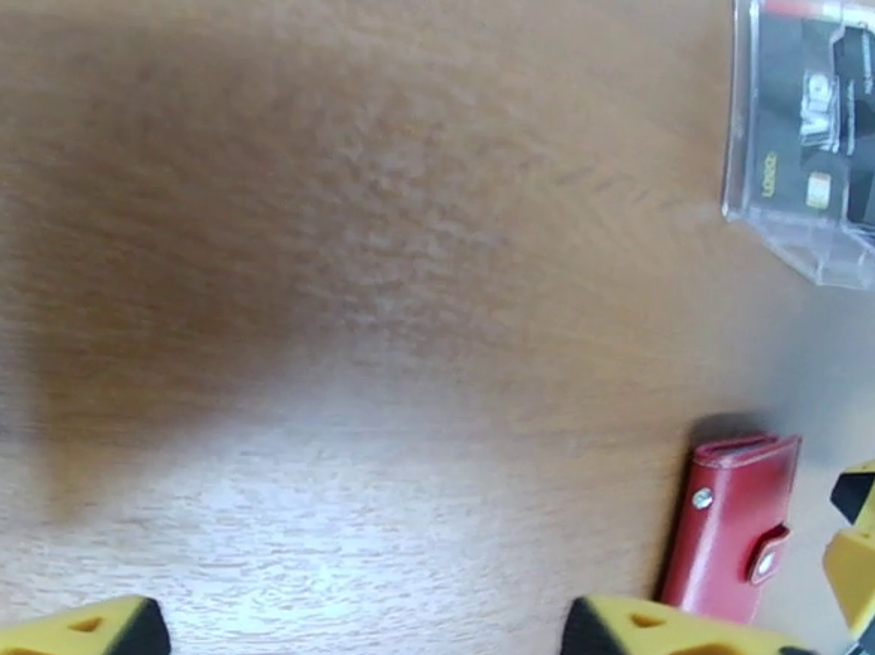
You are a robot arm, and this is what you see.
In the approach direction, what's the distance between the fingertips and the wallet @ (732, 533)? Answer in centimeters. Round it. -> 8 cm.
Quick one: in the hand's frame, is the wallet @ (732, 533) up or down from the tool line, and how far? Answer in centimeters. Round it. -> 8 cm down.
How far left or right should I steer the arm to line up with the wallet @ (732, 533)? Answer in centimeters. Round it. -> 13 cm right.
